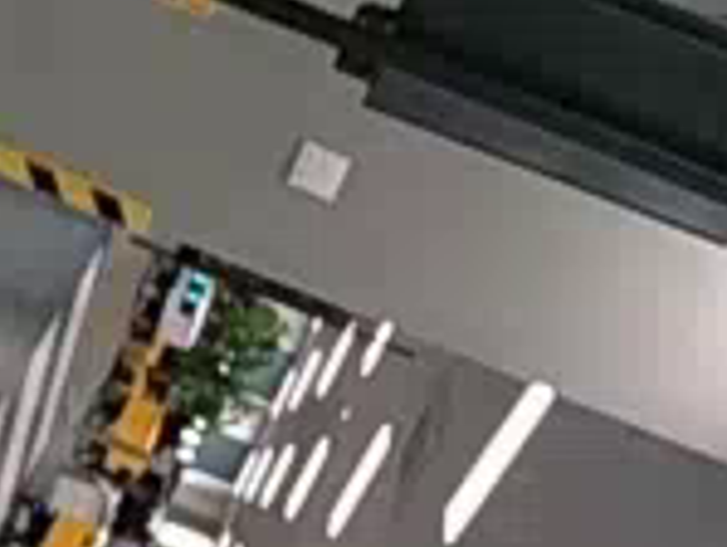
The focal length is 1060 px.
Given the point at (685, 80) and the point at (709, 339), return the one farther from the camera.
the point at (709, 339)

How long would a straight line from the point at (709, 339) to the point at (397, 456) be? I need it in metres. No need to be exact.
4.8 meters

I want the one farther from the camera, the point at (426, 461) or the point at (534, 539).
the point at (426, 461)

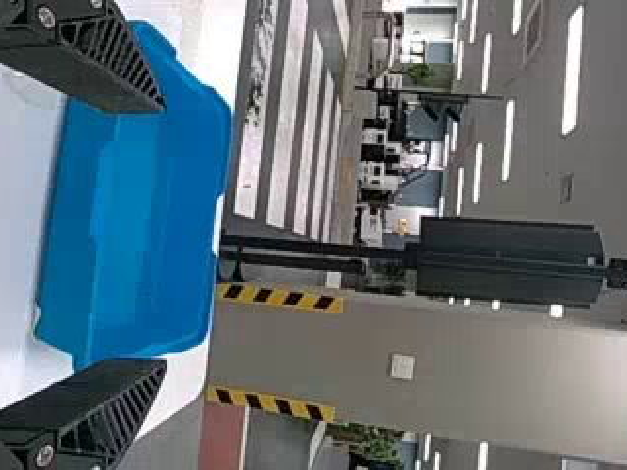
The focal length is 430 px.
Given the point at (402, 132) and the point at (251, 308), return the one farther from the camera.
the point at (402, 132)

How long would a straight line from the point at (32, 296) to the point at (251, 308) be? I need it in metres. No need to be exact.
2.3 meters

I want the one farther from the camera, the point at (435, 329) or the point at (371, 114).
the point at (371, 114)

